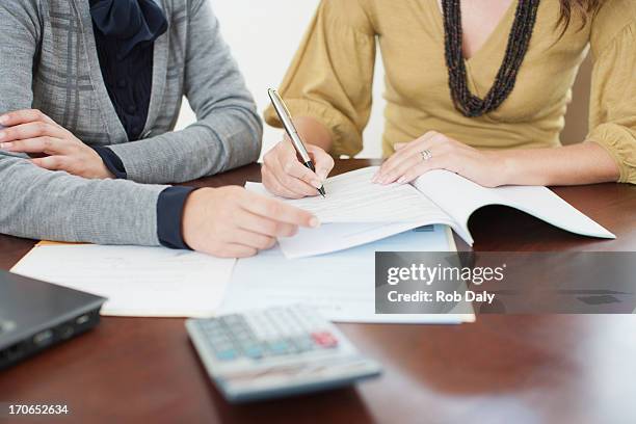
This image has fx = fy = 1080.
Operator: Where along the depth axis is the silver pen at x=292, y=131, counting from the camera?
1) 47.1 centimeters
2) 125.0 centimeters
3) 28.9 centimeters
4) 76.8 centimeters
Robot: 2)
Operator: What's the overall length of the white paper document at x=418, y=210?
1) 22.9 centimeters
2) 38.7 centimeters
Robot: 2)
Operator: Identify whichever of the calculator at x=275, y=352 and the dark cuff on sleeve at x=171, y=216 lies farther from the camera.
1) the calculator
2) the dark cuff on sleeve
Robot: 2)
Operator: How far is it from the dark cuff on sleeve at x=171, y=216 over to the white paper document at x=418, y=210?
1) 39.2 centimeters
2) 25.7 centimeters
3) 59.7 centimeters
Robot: 2)
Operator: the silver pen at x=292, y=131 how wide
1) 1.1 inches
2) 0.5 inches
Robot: 2)
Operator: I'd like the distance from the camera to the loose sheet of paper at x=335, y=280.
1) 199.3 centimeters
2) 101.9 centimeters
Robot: 2)
